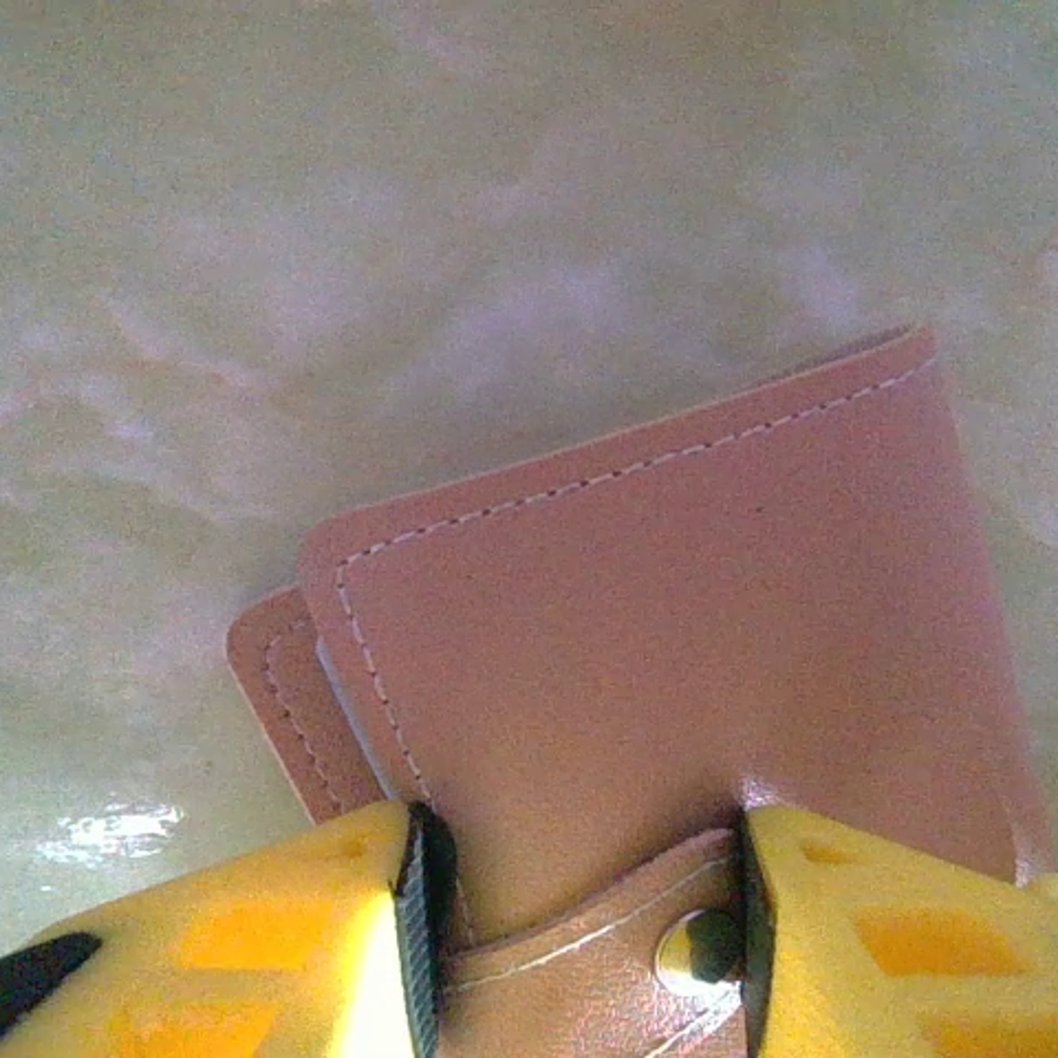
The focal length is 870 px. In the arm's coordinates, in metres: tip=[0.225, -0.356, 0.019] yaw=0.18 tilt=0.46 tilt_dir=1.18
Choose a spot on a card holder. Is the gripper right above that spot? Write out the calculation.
Card holder: at (691, 640)
Going straight down, the gripper lands at: (589, 799)
Error right in the image ≈ 0.009 m
Error up in the image ≈ 0.020 m
Image right, in the arm's axes = (cos(yaw), sin(yaw)) = (cos(0.18), sin(0.18)) = (0.984, 0.179)
Image up, in the arm's axes = (-sin(yaw), cos(yaw)) = (-0.179, 0.984)
Move = error right · image right + error up · image up = 0.009 · (0.984, 0.179) + 0.020 · (-0.179, 0.984) = (0.005, 0.021) m
Target = tip + move = (0.225, -0.356) + (0.005, 0.021) = (0.230, -0.335) m
Length of the move = √(0.005² + 0.021²) = 0.022 m
Lined up (within 0.02 m)? 0.022 ≥ 0.02, so no
